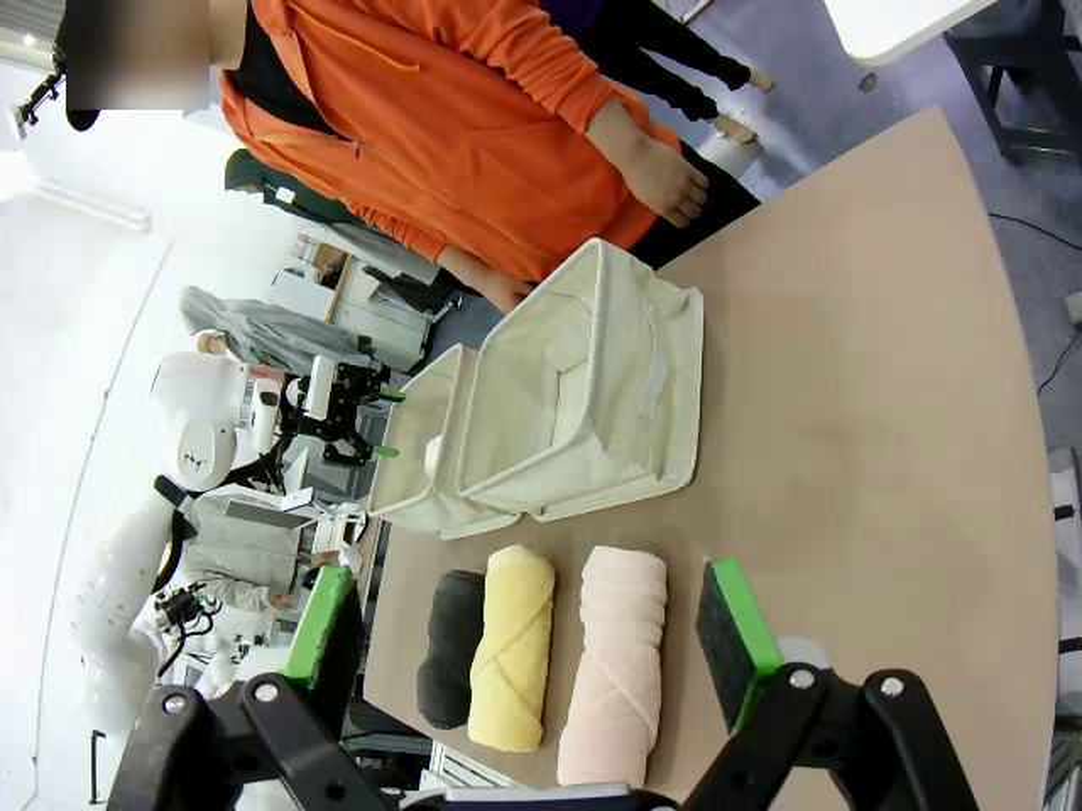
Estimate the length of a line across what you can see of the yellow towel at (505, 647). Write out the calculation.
Real span ≈ 7.4 cm
Endpoints: (480, 645), (549, 651)
Span in the image = √((549 − 480)² + (651 − 645)²) = 69 px
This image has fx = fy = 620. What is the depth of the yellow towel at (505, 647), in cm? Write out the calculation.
Distance = focal length × real span / span in the image = 620 × 7.4 / 69 = 66.5 cm
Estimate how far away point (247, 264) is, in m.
4.67
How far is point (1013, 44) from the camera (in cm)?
76.0
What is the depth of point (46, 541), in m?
3.64
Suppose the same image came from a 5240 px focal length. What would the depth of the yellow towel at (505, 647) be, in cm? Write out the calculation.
Distance = focal length × real span / span in the image = 5240 × 7.4 / 69 = 562.0 cm
